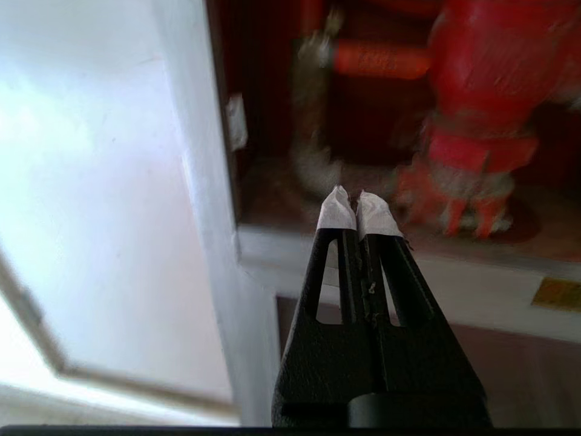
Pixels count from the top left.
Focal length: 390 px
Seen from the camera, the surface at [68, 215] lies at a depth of 74.5 centimetres.
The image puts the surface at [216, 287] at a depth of 40.5 centimetres.
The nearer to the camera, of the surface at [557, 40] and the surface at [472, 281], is the surface at [557, 40].
